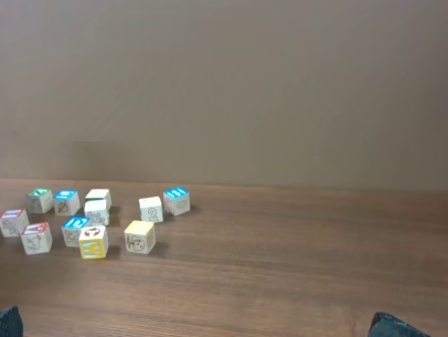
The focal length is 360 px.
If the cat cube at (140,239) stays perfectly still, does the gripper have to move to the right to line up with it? no
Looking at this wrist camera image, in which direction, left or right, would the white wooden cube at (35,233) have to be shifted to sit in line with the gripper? right
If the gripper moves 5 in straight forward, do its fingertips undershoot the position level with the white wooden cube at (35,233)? yes
